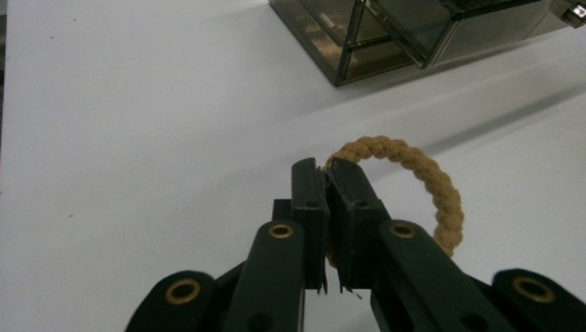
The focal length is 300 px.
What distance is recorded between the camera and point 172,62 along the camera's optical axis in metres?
0.243

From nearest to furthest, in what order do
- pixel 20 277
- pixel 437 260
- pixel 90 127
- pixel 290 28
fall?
1. pixel 437 260
2. pixel 20 277
3. pixel 90 127
4. pixel 290 28

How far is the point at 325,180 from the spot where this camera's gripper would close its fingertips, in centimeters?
1.3

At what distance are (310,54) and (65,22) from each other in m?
0.215

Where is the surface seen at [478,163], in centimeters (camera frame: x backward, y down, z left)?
(-21.4, -0.2, -13.3)

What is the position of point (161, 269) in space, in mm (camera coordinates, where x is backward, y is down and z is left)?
(-159, 55, 70)

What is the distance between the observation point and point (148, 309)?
54 millimetres

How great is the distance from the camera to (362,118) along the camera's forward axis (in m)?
0.228

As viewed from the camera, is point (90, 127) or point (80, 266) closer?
point (80, 266)

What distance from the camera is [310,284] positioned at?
80 millimetres

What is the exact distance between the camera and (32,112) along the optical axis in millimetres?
206

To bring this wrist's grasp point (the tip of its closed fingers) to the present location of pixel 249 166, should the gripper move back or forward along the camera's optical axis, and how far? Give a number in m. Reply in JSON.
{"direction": "forward", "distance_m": 0.083}

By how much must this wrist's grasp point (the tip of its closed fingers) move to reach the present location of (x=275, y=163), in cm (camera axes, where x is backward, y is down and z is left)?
(-8.6, -0.9, 2.1)

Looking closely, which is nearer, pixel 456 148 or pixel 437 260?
pixel 437 260

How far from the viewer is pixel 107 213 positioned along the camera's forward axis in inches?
6.78

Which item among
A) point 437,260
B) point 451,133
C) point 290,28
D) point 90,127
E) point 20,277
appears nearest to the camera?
point 437,260

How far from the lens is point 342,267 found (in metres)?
0.085

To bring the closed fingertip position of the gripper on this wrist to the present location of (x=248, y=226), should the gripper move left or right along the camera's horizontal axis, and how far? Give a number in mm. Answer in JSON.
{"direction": "left", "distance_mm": 36}

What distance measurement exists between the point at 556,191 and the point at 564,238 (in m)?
0.036

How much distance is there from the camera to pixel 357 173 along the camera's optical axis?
0.321 feet

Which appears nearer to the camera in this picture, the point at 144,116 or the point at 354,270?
the point at 354,270

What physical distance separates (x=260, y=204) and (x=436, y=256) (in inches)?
5.13

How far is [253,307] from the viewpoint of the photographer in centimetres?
5.1

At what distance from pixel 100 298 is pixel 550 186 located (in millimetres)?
289

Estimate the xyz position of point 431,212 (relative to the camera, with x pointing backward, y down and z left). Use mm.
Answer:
(-190, 29, -88)

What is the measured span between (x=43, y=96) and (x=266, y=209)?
0.603 feet

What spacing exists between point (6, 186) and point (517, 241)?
0.311 meters
